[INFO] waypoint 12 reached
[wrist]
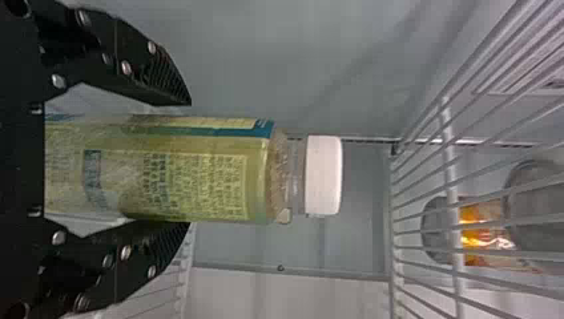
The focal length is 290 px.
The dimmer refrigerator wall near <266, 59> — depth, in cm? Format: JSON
{"estimate_cm": 25.1}

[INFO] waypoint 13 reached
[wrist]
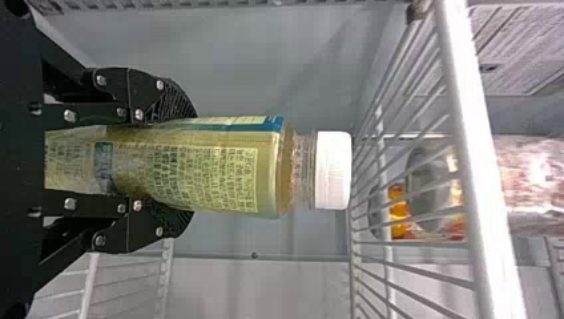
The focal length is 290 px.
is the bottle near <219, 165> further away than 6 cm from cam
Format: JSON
{"estimate": true}

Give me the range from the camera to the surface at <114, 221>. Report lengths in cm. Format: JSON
{"estimate_cm": 12.3}

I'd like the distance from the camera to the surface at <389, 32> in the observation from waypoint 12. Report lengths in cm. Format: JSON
{"estimate_cm": 21.0}

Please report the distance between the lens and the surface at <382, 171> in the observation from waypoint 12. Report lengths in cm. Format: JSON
{"estimate_cm": 43.5}

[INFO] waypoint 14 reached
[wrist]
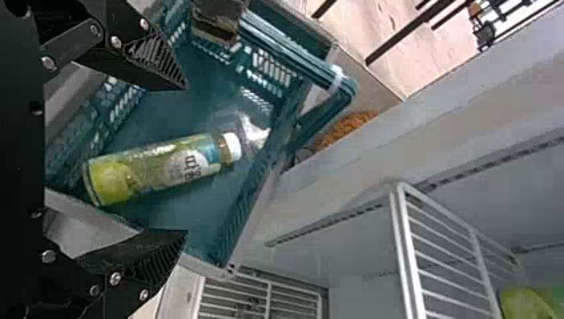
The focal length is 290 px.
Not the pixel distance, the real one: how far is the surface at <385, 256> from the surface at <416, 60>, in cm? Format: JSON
{"estimate_cm": 94.8}

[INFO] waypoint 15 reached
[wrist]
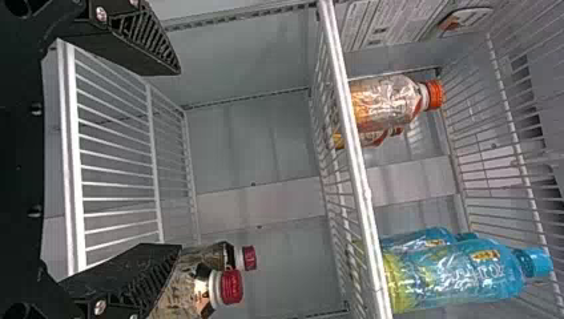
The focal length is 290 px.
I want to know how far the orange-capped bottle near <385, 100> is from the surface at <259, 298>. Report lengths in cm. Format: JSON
{"estimate_cm": 47.9}

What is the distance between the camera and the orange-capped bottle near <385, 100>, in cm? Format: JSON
{"estimate_cm": 33.9}

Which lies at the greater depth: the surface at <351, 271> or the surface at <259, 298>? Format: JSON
{"estimate": "surface at <259, 298>"}

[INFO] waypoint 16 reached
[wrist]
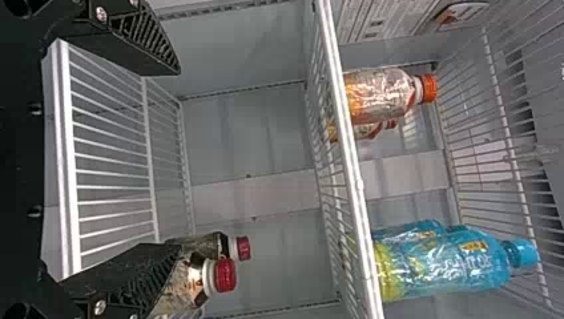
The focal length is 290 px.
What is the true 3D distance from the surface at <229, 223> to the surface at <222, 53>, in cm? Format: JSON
{"estimate_cm": 35.1}

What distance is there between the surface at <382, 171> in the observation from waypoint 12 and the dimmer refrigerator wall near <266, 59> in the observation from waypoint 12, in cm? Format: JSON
{"estimate_cm": 26.7}

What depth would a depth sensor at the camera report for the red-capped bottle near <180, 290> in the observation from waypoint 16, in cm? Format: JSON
{"estimate_cm": 31.6}

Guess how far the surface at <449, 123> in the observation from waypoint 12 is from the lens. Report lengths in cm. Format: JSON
{"estimate_cm": 24.2}

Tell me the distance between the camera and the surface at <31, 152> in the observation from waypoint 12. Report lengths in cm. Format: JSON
{"estimate_cm": 8.0}

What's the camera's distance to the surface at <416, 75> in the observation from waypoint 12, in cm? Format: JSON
{"estimate_cm": 25.9}

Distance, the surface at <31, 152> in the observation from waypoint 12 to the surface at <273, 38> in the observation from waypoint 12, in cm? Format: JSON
{"estimate_cm": 18.1}

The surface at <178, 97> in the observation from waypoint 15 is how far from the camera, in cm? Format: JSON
{"estimate_cm": 56.6}

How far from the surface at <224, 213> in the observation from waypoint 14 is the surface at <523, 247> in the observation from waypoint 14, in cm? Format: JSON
{"estimate_cm": 47.0}

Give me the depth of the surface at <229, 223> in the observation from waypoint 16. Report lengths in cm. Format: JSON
{"estimate_cm": 62.5}

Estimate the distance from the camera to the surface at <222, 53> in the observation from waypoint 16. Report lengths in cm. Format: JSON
{"estimate_cm": 46.2}

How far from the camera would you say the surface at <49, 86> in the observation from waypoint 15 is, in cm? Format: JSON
{"estimate_cm": 45.2}

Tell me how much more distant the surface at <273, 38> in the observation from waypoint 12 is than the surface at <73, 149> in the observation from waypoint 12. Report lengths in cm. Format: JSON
{"estimate_cm": 8.9}

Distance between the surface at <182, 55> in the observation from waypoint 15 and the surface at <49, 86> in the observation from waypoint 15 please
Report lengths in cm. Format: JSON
{"estimate_cm": 23.0}

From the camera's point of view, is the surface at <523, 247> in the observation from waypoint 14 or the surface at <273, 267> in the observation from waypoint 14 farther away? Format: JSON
{"estimate": "surface at <273, 267> in the observation from waypoint 14"}

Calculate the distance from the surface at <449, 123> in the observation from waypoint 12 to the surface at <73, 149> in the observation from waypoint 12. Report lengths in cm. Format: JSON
{"estimate_cm": 26.2}

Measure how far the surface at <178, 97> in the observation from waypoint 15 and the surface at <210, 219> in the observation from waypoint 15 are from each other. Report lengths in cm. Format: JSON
{"estimate_cm": 26.0}

